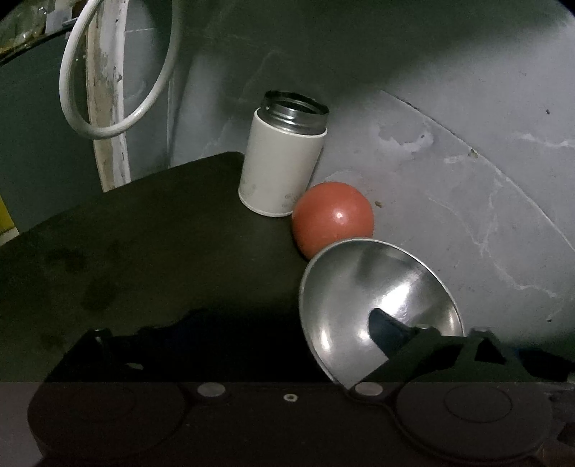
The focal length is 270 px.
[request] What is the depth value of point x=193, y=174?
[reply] ~27.4 centimeters
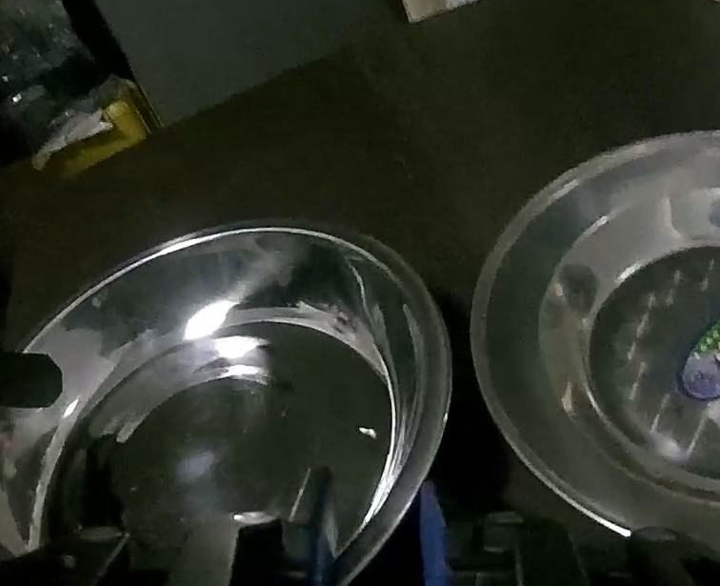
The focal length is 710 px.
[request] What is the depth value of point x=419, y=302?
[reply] ~18.6 centimeters
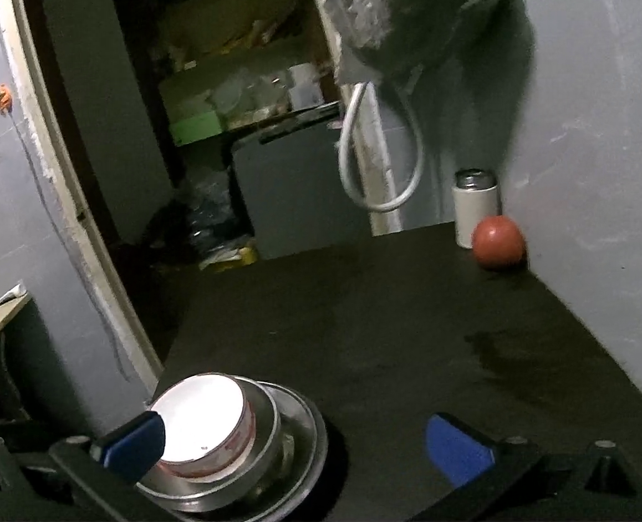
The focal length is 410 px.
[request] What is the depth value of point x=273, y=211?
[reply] ~131.7 centimeters
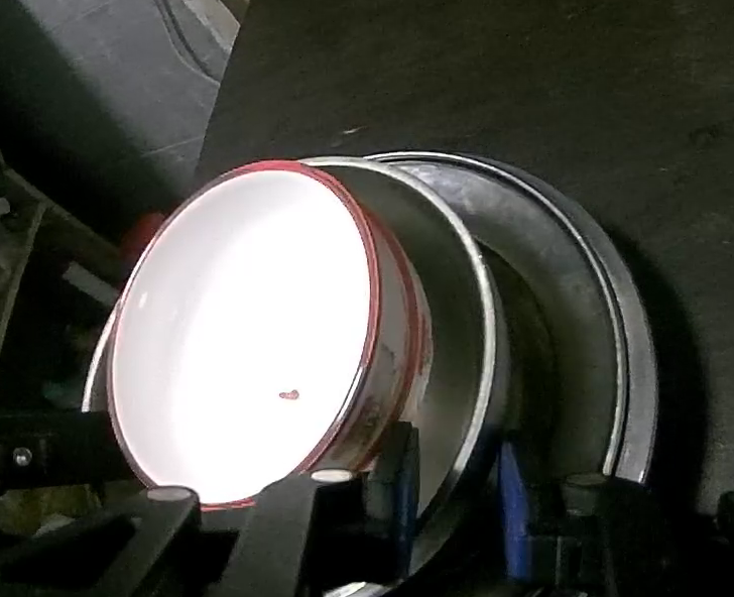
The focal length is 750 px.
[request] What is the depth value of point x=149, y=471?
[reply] ~16.2 centimeters
